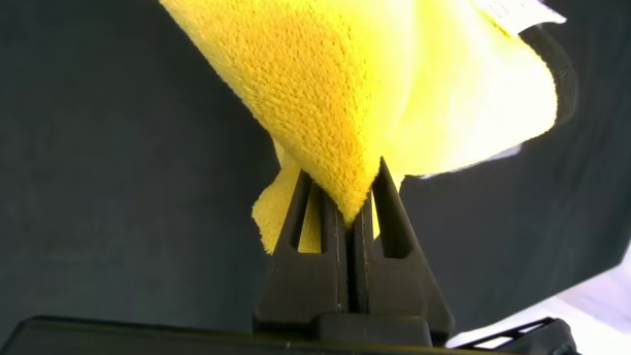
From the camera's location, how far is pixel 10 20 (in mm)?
199

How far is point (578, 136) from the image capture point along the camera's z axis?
53.4 centimetres

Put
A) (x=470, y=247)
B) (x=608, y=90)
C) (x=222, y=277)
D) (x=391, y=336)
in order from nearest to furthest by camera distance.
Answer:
(x=391, y=336), (x=222, y=277), (x=470, y=247), (x=608, y=90)

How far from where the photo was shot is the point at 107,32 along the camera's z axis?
0.729 ft

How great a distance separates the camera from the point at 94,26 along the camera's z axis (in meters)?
0.218

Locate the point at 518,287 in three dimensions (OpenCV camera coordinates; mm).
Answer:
(333, 181, 554)

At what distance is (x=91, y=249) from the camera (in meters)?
0.252

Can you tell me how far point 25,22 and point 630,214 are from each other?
97.1 cm

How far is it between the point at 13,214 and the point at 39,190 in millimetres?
23

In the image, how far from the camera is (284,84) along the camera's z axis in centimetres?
9.6

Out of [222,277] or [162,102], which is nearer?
[162,102]

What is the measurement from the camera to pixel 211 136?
10.75 inches

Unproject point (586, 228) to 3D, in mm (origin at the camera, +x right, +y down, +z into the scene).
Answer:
(495, 93, 619)

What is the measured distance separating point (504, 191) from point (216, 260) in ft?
1.328

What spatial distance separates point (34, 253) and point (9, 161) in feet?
0.227

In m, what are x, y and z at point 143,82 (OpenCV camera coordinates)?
(-0.127, -0.070, 0.240)

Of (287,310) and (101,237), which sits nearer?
(287,310)

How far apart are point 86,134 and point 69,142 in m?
0.012

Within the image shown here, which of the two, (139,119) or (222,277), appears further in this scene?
(222,277)

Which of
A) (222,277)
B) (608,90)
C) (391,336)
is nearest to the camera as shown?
(391,336)

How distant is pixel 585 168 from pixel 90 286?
0.713 metres

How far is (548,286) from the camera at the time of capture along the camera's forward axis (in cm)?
60.2

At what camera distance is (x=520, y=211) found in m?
0.508
